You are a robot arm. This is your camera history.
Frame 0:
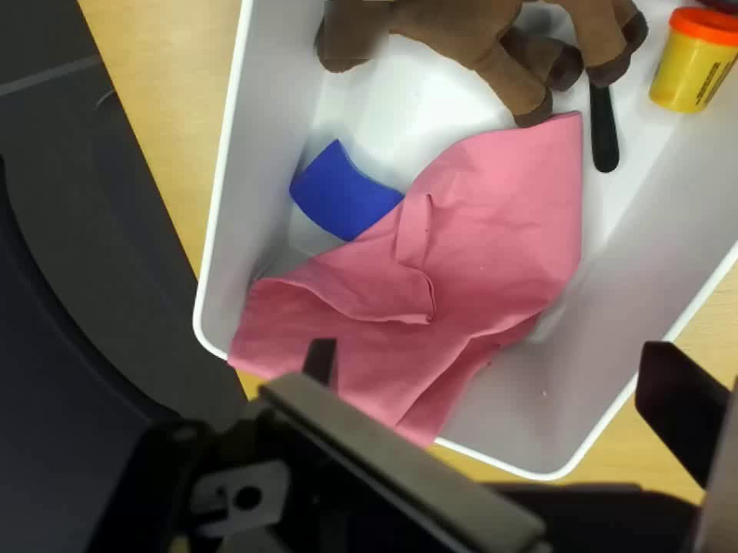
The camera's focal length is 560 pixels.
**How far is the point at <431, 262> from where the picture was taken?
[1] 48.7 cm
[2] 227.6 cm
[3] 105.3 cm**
1

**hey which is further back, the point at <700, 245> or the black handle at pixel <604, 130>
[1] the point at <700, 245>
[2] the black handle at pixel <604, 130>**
2

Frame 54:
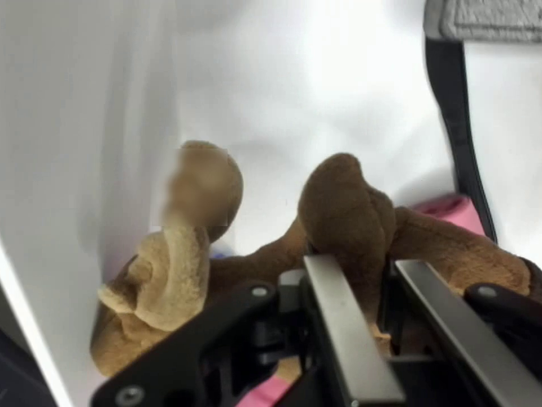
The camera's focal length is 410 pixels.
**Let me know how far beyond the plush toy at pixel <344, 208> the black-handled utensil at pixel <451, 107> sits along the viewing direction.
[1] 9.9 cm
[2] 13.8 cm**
1

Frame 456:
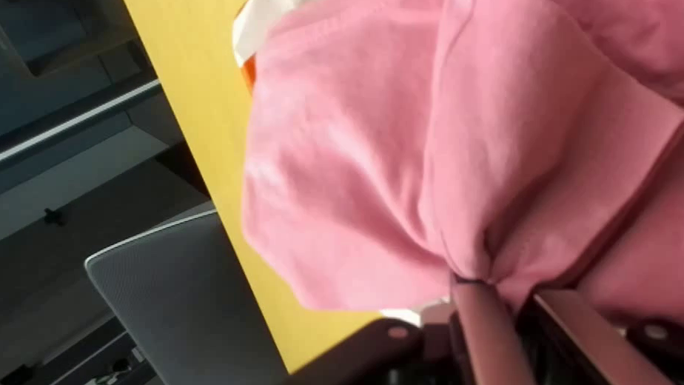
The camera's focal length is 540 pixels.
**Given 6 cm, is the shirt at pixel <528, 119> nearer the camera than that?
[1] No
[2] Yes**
1

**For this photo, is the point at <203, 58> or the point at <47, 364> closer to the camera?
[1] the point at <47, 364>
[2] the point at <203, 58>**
2

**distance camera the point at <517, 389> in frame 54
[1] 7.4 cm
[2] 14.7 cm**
1

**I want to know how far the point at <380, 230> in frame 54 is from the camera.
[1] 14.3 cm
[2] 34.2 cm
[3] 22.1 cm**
1

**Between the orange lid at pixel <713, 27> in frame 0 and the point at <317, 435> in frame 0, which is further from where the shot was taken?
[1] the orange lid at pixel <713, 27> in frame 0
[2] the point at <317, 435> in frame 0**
1

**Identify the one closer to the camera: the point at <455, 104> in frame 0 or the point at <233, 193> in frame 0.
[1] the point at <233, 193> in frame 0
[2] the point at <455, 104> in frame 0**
1

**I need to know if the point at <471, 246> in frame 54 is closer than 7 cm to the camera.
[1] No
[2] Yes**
1

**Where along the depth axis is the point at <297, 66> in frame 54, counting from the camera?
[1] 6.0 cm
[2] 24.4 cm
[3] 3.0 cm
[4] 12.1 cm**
2

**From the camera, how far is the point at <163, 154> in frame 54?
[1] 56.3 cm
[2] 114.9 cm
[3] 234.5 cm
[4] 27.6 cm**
4

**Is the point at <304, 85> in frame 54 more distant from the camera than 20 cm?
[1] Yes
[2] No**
1

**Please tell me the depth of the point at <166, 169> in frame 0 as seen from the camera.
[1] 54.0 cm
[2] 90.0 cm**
1

